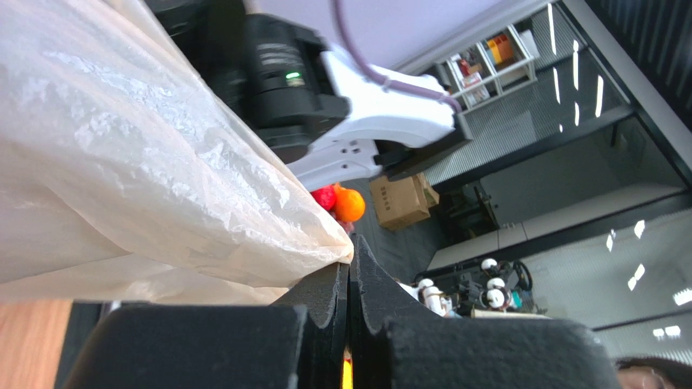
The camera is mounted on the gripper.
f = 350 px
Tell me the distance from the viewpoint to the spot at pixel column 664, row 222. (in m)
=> ~3.29 m.
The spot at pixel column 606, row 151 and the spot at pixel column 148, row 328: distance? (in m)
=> ~5.04 m.
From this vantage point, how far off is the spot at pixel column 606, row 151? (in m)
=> ~4.05 m.
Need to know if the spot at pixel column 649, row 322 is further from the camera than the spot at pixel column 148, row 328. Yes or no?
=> Yes.
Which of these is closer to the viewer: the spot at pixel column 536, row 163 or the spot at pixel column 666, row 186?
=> The spot at pixel column 666, row 186.
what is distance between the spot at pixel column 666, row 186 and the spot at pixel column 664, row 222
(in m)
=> ~0.42 m.
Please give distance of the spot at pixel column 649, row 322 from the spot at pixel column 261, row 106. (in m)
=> ~4.18 m.
